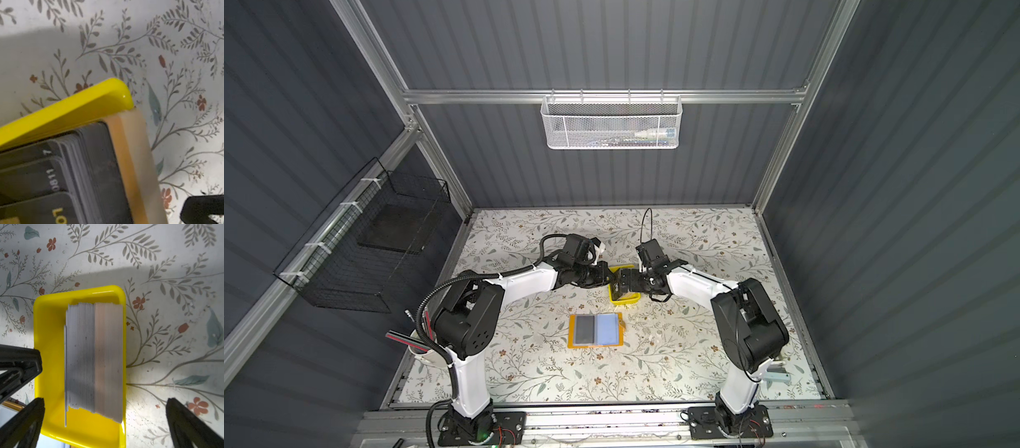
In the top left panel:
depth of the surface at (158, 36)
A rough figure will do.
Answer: around 9 inches
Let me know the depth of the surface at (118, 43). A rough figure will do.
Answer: around 8 inches
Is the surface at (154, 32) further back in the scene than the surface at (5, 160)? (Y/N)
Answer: Y
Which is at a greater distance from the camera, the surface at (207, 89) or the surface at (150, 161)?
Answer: the surface at (207, 89)
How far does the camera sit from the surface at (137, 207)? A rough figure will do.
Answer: around 5 inches
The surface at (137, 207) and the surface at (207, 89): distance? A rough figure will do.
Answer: around 7 inches
